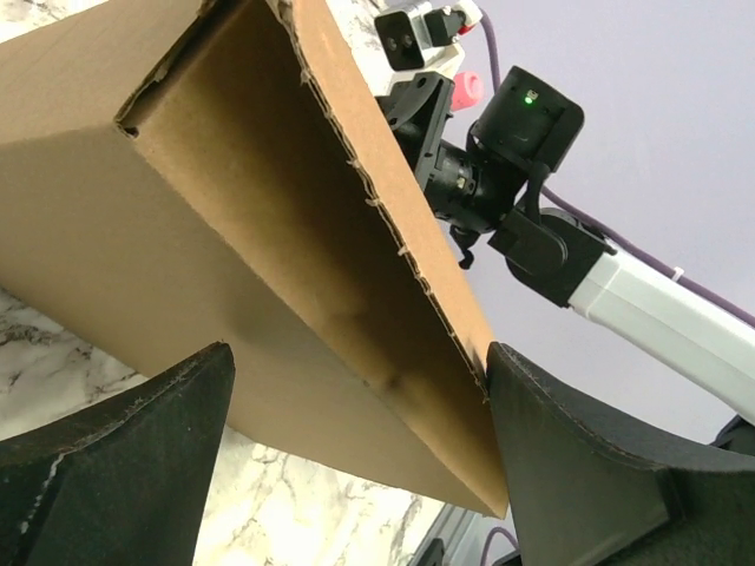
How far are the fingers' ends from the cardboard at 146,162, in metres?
0.079 metres

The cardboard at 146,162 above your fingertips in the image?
yes

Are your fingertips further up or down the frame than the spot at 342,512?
up

